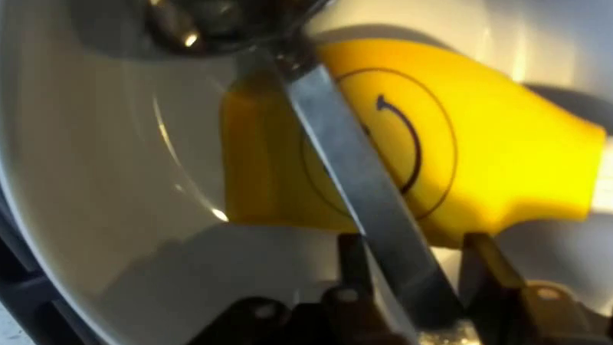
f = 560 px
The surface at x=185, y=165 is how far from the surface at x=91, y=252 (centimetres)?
About 5.5 cm.
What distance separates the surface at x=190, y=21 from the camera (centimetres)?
Roughly 14.5 cm.
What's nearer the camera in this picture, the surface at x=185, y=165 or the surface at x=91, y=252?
The surface at x=91, y=252 is the nearer one.
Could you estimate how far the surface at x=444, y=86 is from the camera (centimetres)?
It's about 15.8 cm away.
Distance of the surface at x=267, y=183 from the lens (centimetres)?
Depth: 17.4 cm.
